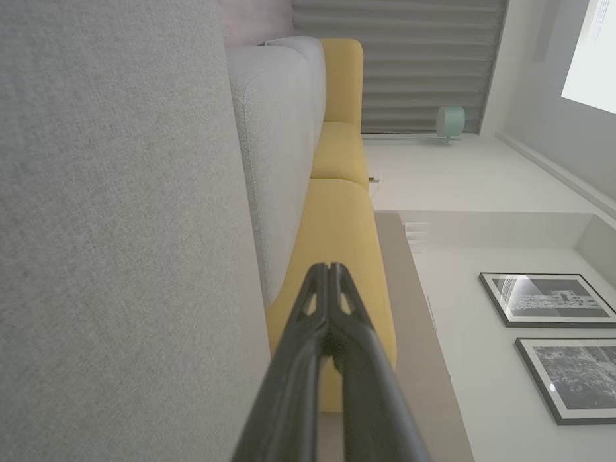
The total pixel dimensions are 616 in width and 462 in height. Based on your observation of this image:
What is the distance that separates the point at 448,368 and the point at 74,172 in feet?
5.11

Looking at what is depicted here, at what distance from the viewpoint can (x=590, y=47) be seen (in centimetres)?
235.9

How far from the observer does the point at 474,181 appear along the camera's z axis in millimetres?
2472

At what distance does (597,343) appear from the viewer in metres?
1.37

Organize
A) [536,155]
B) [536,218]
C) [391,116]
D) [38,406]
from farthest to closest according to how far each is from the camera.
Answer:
[391,116] → [536,155] → [536,218] → [38,406]

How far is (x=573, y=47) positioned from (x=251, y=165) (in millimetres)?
3295

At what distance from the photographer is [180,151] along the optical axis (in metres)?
0.26

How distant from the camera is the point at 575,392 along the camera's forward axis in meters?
1.18

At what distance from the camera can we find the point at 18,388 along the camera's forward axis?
0.13m

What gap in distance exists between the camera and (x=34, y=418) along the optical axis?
0.14 meters

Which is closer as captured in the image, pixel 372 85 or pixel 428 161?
pixel 428 161

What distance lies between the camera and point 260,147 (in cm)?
63.7

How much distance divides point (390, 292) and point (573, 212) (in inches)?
60.97

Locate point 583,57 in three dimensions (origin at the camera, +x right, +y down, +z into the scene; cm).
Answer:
(218.4, -138.3, 241.3)

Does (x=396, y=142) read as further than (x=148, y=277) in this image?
Yes

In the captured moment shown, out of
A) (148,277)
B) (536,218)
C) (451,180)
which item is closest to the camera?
(148,277)

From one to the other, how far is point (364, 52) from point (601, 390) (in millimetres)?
3394

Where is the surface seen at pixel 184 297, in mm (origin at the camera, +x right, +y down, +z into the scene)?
(-97, 52, 257)

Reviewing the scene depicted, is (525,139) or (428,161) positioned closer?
(428,161)

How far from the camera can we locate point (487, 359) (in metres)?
1.40

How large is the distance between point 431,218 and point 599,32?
6.688 ft

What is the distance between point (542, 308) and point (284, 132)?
65.59 inches

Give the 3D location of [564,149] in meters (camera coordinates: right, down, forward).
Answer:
(2.161, -0.690, 2.589)
